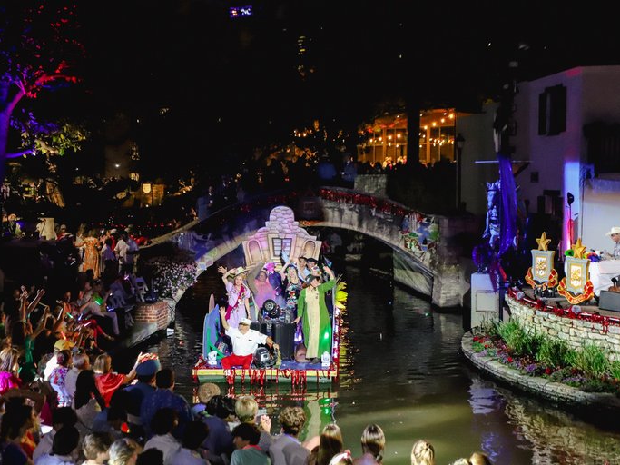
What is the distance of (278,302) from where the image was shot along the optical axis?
18.7 metres

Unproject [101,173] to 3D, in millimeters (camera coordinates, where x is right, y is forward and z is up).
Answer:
(-10641, 41943, 3030)

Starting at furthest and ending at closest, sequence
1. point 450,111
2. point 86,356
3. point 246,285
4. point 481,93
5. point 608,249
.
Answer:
point 450,111
point 481,93
point 608,249
point 246,285
point 86,356

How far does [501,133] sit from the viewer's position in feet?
82.0

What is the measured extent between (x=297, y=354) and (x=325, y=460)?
10404mm

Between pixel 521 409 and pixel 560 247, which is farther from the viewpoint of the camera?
pixel 560 247

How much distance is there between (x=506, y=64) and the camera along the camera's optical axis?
30.0m

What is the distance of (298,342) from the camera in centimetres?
1870

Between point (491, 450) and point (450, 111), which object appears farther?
point (450, 111)

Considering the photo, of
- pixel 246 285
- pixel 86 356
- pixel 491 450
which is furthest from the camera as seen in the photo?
pixel 246 285

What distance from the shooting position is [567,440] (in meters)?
14.9

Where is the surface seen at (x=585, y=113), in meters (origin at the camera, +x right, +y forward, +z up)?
(8.29, 24.71, 3.59)

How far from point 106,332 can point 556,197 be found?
15005mm

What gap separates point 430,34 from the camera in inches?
1474

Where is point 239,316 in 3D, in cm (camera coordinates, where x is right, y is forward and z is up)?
(-158, 1838, -188)

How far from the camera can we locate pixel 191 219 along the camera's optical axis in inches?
1408

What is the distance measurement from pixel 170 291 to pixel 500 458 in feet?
48.1

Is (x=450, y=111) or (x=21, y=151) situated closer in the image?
(x=21, y=151)

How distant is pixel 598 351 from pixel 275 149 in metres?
24.0

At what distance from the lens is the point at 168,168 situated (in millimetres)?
36441

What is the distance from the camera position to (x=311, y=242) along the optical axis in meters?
18.7

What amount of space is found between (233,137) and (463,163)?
1002cm

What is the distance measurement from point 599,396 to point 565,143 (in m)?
11.6
